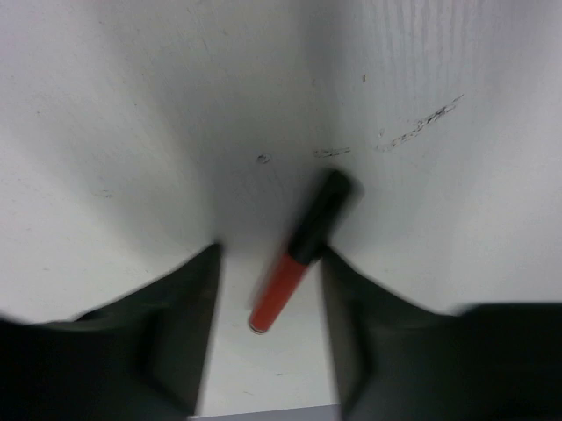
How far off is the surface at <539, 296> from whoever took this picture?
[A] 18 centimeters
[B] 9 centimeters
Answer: A
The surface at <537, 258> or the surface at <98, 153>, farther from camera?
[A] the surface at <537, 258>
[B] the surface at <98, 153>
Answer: A
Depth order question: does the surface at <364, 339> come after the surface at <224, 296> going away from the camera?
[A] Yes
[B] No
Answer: B
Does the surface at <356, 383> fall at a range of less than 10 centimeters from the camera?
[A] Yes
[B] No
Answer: A
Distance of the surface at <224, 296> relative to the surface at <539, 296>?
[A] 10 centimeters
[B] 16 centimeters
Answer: B
